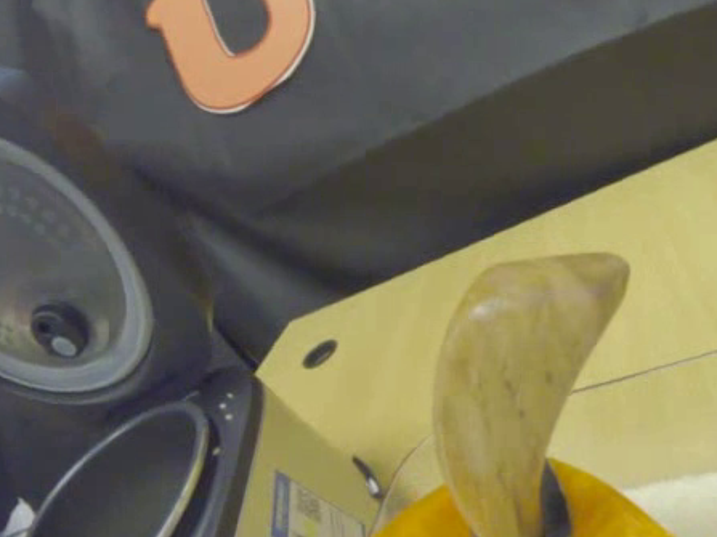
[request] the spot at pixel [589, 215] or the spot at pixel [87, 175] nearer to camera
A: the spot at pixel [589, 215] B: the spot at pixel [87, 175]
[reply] B: the spot at pixel [87, 175]
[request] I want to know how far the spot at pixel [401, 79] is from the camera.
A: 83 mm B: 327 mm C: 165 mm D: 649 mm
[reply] D: 649 mm
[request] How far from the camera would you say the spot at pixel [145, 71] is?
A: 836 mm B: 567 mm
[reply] A: 836 mm
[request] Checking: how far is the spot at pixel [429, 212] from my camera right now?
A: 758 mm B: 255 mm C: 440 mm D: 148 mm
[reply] A: 758 mm
